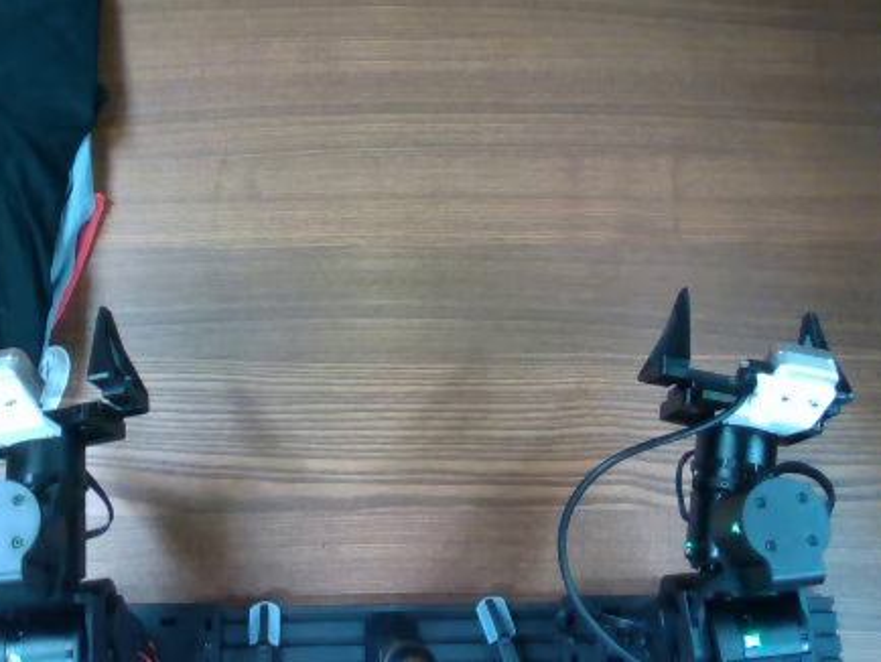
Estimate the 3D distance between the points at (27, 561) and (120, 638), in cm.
15.1
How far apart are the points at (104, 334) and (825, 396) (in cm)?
54.5
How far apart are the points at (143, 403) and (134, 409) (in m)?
0.01
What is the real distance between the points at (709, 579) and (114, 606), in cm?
45.4
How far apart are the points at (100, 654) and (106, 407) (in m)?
0.18
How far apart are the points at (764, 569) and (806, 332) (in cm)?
22.4
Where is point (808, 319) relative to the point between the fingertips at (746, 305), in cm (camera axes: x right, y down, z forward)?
4.6, 1.1, -0.8
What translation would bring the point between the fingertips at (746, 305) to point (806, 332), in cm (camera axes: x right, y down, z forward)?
4.4, 2.1, -0.9
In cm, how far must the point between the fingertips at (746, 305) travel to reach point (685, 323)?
6.5
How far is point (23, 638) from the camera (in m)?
0.63
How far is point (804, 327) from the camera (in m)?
0.73
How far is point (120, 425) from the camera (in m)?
0.73
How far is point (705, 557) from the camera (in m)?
0.66
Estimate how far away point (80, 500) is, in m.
0.68
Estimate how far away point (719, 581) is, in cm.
70.6
